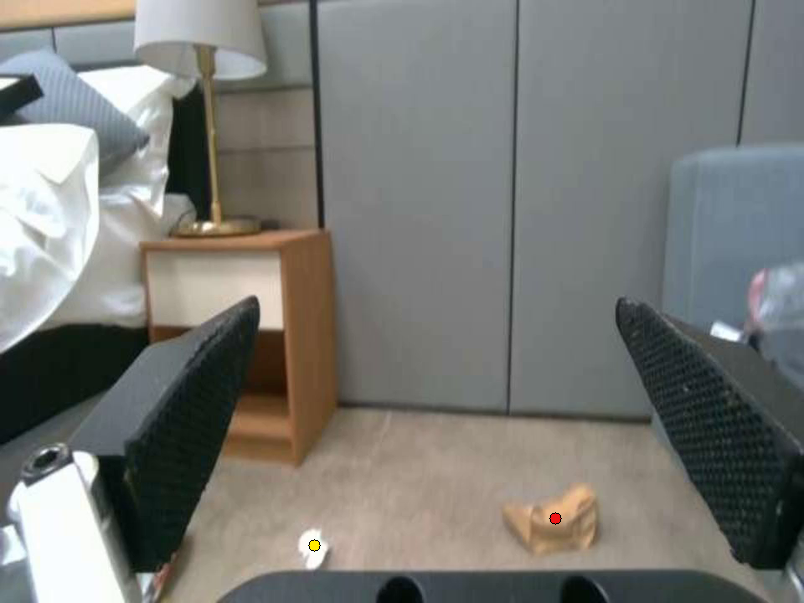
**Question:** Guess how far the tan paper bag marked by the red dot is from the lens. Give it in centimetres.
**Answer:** 76.9

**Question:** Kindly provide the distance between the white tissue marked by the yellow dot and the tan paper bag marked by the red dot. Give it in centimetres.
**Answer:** 45.9

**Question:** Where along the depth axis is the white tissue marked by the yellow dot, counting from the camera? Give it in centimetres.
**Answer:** 76.7

